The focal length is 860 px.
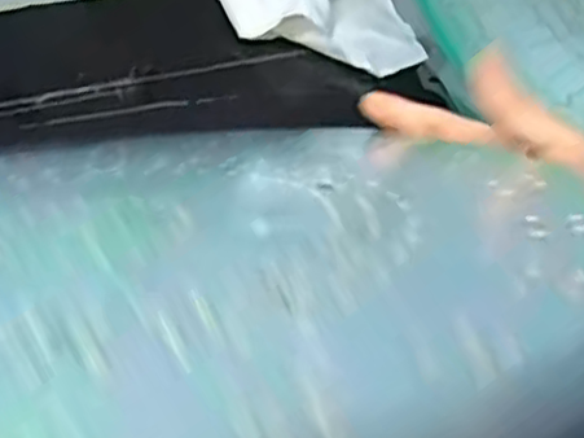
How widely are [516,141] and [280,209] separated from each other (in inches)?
4.84

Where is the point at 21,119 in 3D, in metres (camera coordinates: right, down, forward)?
(-0.164, -0.060, 0.515)

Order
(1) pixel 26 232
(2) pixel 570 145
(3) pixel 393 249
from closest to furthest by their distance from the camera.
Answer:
(3) pixel 393 249, (1) pixel 26 232, (2) pixel 570 145

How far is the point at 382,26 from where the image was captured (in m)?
0.589

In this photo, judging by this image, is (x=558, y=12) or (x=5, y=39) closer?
(x=558, y=12)

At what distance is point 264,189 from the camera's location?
344 millimetres

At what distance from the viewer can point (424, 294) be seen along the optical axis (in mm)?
251

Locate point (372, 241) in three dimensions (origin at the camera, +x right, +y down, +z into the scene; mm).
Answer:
(26, 7, 282)

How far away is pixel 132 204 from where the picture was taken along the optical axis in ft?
1.079

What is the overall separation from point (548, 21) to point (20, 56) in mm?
381

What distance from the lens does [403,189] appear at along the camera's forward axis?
1.081 ft

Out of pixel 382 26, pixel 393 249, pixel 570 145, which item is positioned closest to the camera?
pixel 393 249

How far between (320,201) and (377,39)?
0.955 feet

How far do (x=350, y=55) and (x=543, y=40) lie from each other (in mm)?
132

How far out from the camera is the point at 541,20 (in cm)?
52.5

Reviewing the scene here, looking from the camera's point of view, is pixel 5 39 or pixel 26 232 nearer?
pixel 26 232

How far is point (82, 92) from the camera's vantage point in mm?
549

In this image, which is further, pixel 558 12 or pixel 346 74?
pixel 346 74

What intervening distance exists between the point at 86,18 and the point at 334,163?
34.0 cm

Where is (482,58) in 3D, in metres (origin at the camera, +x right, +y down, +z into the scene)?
(0.082, -0.069, 0.377)

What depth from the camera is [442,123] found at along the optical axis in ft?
1.413

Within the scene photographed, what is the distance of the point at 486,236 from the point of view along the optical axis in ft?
0.907

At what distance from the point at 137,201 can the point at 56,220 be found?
1.25 inches
